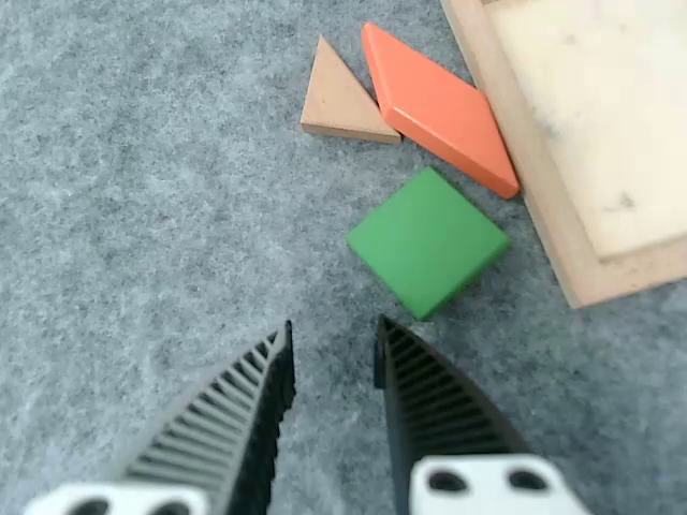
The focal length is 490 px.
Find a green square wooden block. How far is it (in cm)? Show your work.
Position in the image: (428, 241)
Edges: (384, 281), (470, 201)
Span in pixels = √((470 − 384)² + (281 − 201)²) = 117 px
Actual span ≈ 3.3 cm
Distance from the camera = focal length × actual span / span in pixels = 490 × 3.3 / 117 = 13.8 cm
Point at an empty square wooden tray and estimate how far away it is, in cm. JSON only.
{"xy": [537, 205], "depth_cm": 14.0}
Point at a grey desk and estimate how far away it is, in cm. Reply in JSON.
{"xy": [130, 215], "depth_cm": 16.6}
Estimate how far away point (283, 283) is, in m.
0.154
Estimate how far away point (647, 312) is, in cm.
13.7
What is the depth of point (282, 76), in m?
0.170
